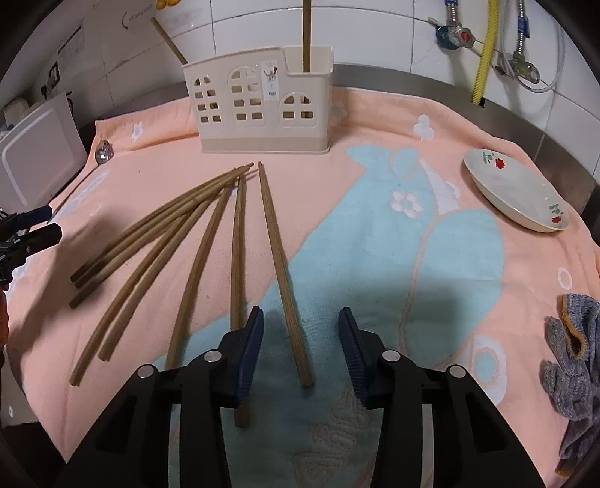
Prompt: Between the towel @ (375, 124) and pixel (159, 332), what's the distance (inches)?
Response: Roughly 15 in.

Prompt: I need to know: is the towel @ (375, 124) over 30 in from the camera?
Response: No.

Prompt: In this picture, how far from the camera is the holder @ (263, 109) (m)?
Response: Roughly 0.24 m.

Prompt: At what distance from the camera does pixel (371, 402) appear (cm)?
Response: Roughly 6 cm.

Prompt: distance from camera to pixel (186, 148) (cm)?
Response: Roughly 32 cm.

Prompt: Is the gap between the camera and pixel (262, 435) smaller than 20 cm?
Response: Yes.

